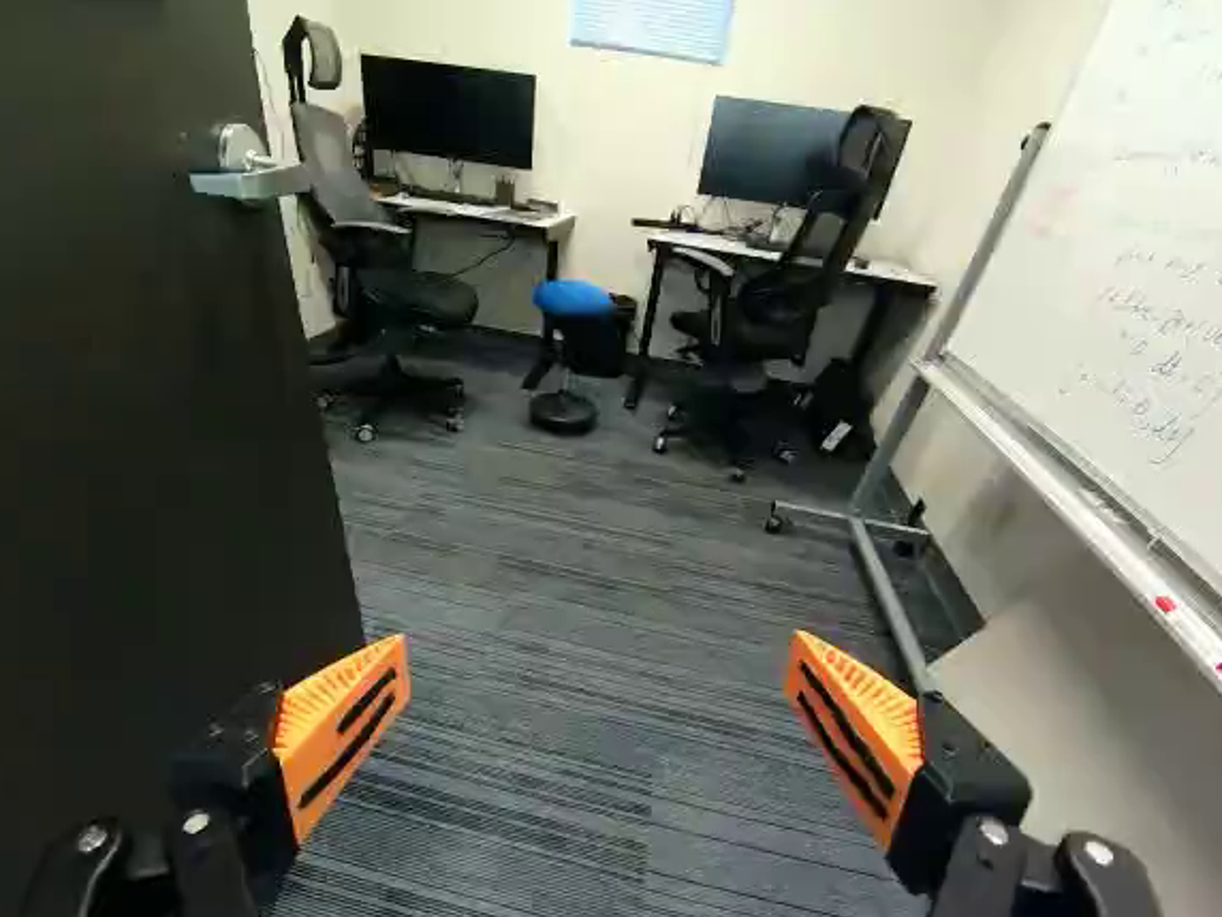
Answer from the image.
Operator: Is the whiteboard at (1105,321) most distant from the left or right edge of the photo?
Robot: left
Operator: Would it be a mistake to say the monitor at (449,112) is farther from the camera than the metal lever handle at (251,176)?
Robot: no
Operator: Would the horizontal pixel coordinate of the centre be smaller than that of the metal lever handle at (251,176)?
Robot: no
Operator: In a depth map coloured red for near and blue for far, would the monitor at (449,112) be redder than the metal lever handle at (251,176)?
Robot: no
